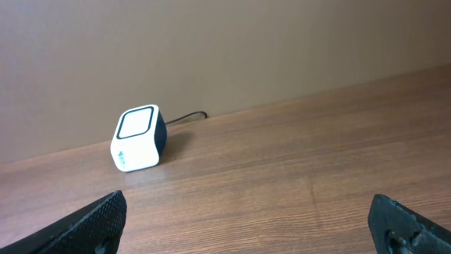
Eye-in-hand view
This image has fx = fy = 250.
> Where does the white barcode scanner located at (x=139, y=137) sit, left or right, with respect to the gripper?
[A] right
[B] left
B
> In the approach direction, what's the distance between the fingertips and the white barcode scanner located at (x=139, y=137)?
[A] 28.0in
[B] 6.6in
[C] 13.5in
C
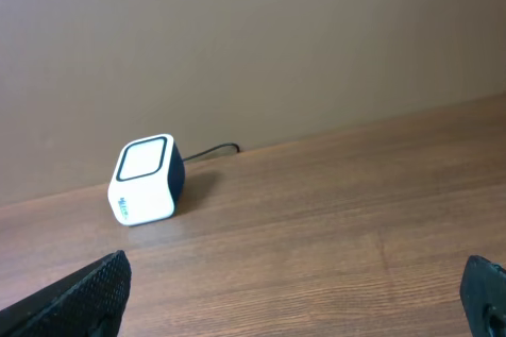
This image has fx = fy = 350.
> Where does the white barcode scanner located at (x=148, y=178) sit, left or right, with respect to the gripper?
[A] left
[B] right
A
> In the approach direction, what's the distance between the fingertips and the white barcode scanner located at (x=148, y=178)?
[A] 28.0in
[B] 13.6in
B
